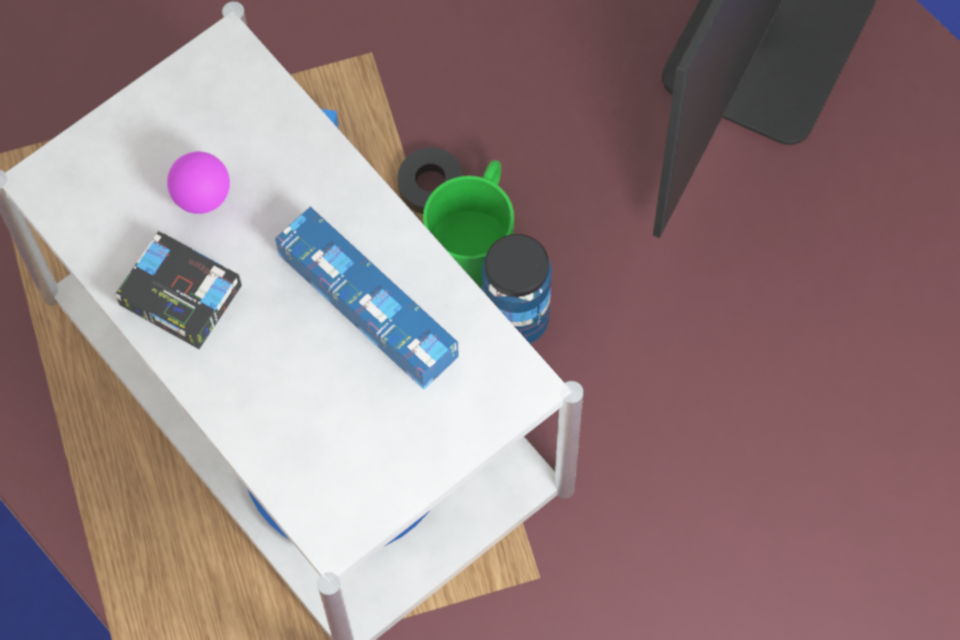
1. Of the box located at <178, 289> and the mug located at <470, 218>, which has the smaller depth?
box
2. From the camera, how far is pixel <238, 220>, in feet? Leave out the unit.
7.2
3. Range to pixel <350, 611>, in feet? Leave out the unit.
7.6
